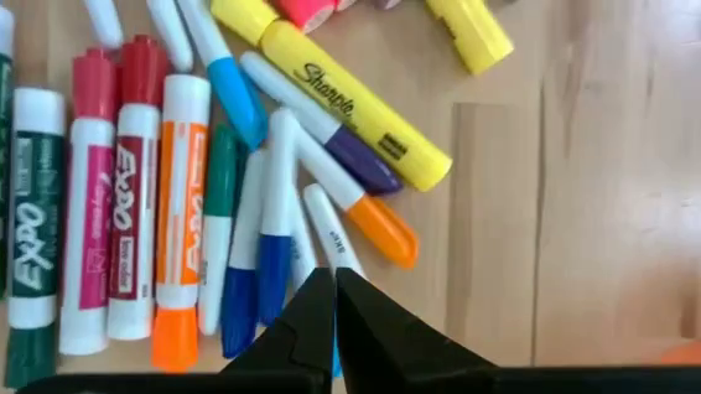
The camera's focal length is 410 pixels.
In 3D, how far are the fingertips from the blue cap near [239, 301]?
A: 21mm
B: 39mm
C: 73mm
D: 137mm

C

How close are the fingertips to the orange cap near [383, 227], distance-wise?
A: 194mm
B: 73mm
C: 315mm
D: 119mm

B

